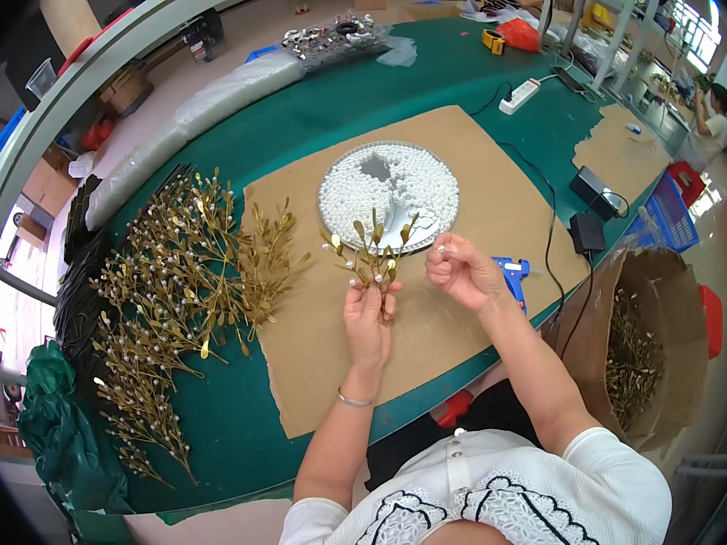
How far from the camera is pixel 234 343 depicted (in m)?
0.459

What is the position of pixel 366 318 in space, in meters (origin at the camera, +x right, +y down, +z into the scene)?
(0.004, 0.061, 0.370)

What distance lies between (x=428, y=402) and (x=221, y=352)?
1.214 ft

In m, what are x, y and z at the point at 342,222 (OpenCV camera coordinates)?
(-0.037, -0.088, 0.495)

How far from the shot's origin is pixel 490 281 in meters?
0.317

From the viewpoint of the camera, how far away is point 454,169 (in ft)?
1.649

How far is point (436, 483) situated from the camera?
24.1 centimetres

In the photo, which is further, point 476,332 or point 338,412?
point 476,332

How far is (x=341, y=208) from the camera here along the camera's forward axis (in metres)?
0.505

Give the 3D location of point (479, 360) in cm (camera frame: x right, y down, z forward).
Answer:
(18.4, 14.2, 40.6)

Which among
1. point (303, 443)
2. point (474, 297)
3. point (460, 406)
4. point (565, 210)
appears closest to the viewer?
point (474, 297)

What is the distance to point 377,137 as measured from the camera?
0.567m

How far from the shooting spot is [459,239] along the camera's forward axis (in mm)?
349

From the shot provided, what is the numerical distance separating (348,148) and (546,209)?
0.438 m

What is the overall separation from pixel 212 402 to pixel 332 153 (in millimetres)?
561

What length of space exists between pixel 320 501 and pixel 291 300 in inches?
12.71

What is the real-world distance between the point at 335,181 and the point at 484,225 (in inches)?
11.58

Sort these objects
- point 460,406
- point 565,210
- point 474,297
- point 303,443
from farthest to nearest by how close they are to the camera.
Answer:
point 460,406
point 565,210
point 303,443
point 474,297

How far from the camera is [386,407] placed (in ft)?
1.302

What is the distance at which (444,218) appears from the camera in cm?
47.8

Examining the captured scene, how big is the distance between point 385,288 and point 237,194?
414mm

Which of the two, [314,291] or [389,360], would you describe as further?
[314,291]

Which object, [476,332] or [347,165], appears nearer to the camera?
[476,332]
